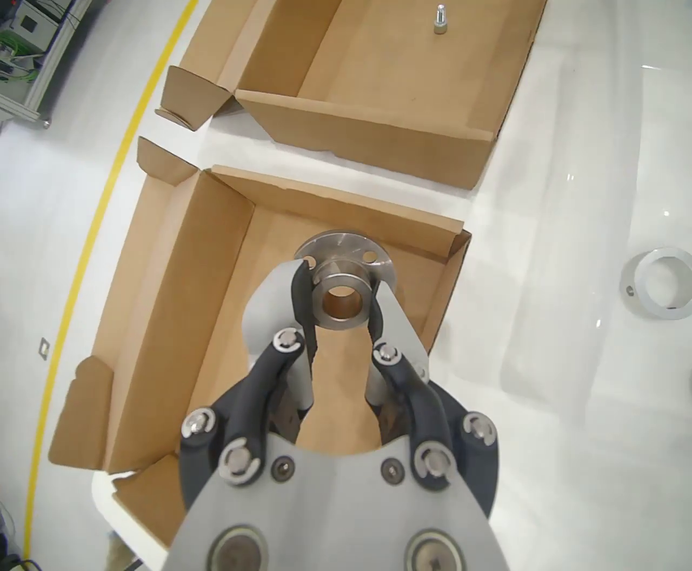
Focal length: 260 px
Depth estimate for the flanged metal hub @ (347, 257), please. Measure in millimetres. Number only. 127
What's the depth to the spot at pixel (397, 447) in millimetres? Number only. 63
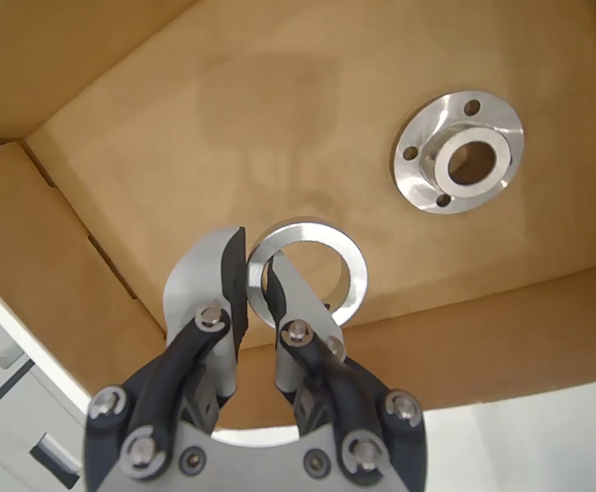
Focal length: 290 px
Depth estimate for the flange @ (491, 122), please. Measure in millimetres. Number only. 137
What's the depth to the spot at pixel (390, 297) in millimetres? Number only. 189
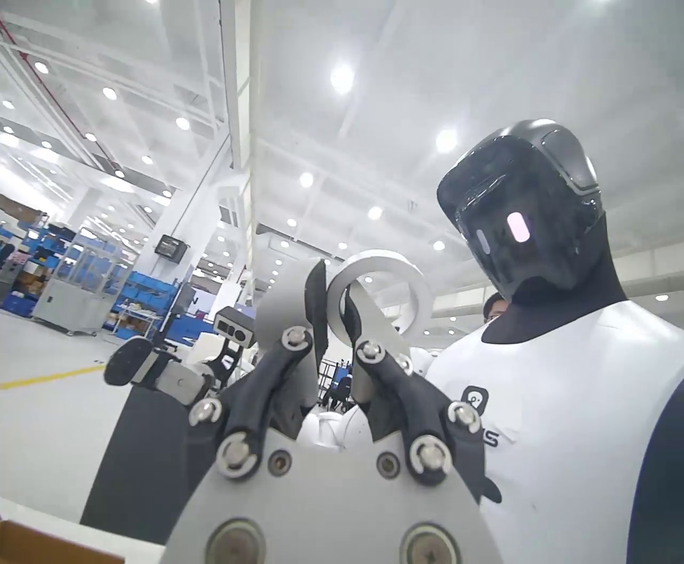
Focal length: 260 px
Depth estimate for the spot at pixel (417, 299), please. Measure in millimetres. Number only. 133
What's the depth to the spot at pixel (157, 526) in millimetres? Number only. 930
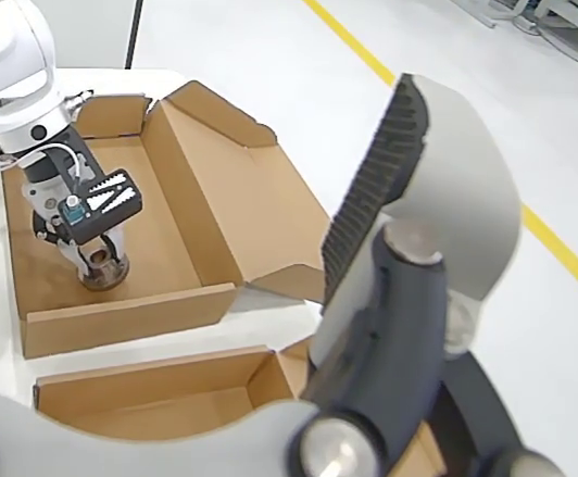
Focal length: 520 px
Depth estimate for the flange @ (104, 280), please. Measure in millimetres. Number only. 550
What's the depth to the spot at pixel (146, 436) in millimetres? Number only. 493
